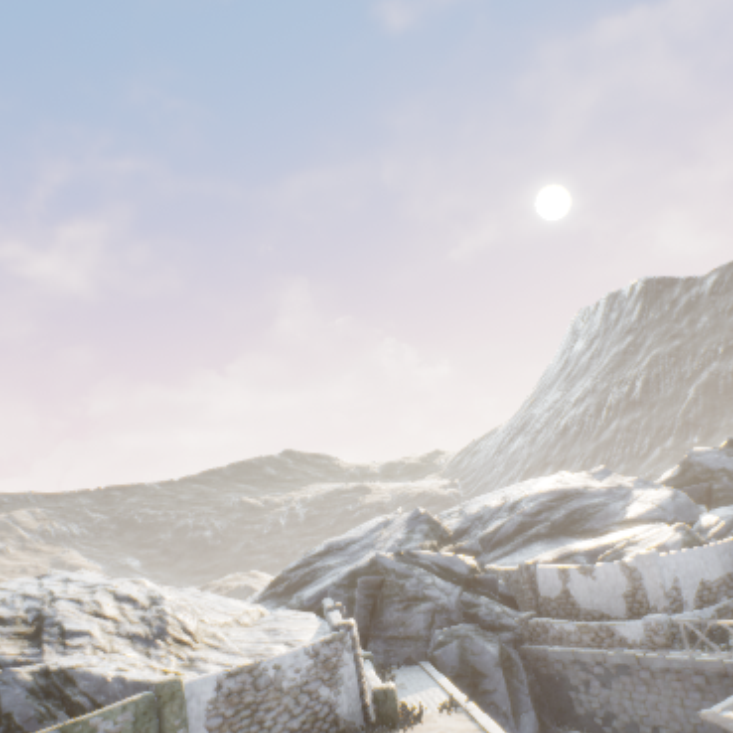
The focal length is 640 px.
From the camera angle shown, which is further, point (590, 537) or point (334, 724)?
point (590, 537)

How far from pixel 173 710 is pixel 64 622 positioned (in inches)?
352

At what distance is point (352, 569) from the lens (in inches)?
1234

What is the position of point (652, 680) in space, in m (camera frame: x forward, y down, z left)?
(21.22, 10.88, -9.79)

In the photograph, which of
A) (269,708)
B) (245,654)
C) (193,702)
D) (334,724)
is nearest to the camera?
(193,702)

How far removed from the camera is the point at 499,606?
92.6 feet

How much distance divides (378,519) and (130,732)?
2660cm

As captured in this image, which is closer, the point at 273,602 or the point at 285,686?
the point at 285,686

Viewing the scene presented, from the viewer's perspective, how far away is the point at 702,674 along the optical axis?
19.8 meters

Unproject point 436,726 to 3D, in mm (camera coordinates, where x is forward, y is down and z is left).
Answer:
(18139, 10636, -2039)

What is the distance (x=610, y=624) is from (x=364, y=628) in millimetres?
11182

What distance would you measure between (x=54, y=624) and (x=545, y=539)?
84.4 feet

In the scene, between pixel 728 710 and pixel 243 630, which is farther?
pixel 243 630

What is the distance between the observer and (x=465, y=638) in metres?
26.0

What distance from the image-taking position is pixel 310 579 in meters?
37.3

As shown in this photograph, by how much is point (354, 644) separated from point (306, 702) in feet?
7.46

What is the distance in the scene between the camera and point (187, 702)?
1573 cm

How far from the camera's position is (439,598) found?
1093 inches

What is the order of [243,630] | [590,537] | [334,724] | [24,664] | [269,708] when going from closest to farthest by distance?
[269,708] → [334,724] → [24,664] → [243,630] → [590,537]

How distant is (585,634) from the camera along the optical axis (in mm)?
23897

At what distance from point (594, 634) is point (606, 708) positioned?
2502 mm

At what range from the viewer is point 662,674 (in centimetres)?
2096

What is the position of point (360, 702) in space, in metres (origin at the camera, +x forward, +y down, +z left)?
(18.92, 10.34, 0.18)
